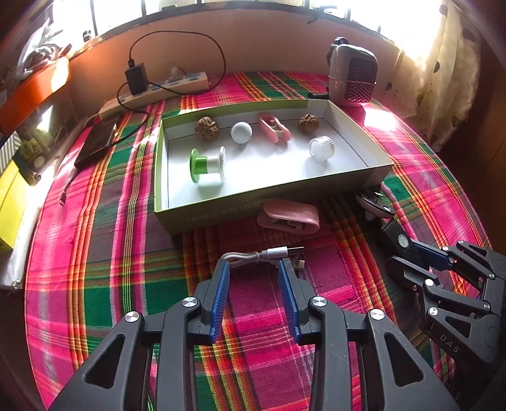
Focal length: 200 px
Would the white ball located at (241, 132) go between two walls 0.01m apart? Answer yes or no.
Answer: no
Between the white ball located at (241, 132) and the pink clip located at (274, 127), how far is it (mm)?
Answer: 45mm
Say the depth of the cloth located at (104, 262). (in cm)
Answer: 14.1cm
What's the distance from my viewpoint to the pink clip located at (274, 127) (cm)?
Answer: 22.7cm
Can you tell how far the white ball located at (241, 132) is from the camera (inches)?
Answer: 8.3in
